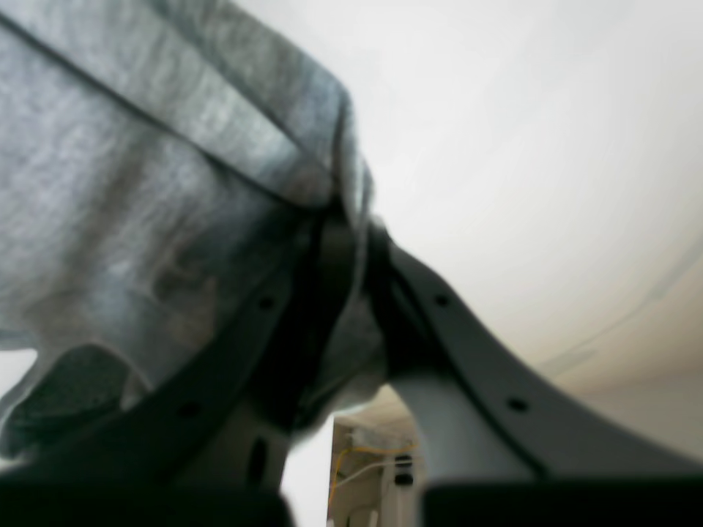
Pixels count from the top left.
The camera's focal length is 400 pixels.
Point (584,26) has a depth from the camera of 17.8 in.
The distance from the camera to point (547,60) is 18.9 in.
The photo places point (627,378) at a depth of 48.9 in.
